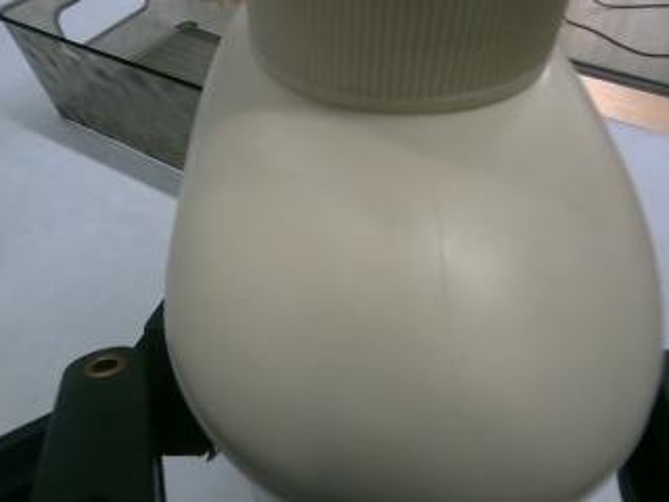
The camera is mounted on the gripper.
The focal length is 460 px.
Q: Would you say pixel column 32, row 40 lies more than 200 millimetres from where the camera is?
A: yes
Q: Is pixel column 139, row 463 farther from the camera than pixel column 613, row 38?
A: no
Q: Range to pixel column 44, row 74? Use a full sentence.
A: Pixel column 44, row 74 is at a depth of 295 millimetres.
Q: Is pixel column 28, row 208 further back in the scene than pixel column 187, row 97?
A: yes
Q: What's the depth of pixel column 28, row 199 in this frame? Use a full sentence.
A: Pixel column 28, row 199 sits 284 millimetres from the camera.
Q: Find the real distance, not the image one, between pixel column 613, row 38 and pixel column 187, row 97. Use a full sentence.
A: The actual distance between pixel column 613, row 38 and pixel column 187, row 97 is close to 1848 millimetres.
